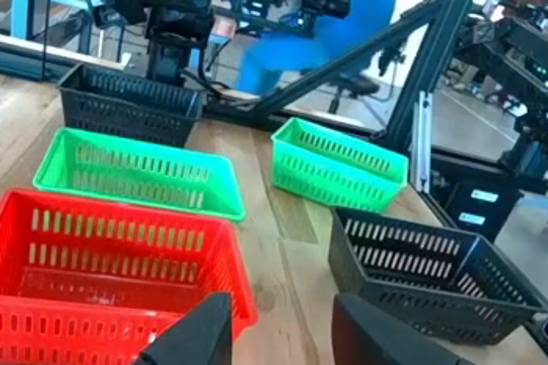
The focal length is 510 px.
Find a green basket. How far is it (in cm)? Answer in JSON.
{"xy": [332, 168], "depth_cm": 55.6}
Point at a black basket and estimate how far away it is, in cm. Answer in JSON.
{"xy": [431, 273], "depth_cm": 48.8}
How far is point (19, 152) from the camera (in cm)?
50.7
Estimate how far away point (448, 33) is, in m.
0.717
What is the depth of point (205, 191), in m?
0.489
